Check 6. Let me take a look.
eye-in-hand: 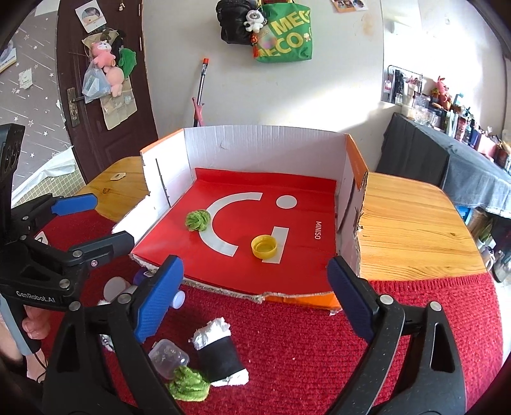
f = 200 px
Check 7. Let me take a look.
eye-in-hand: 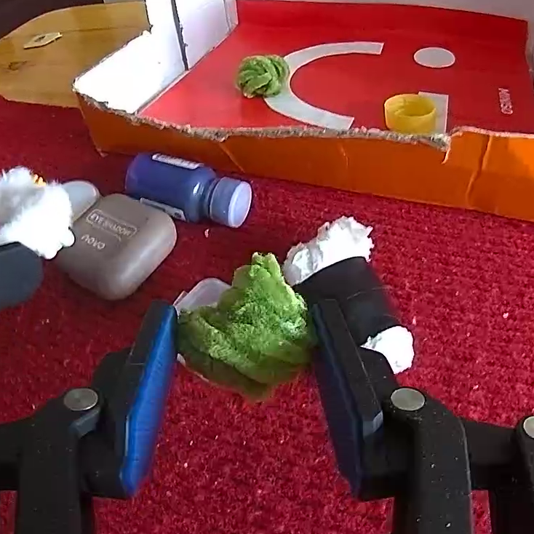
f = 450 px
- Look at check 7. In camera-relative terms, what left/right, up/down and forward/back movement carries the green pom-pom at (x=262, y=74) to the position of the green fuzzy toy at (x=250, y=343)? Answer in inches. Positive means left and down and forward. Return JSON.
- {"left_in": 0.4, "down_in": 4.6, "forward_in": -6.8}
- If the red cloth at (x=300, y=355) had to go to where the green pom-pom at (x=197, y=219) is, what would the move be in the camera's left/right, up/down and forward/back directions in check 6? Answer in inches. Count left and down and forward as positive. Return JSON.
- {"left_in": 4.6, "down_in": -4.4, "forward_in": 4.9}
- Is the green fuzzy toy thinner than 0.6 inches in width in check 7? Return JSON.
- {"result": false}
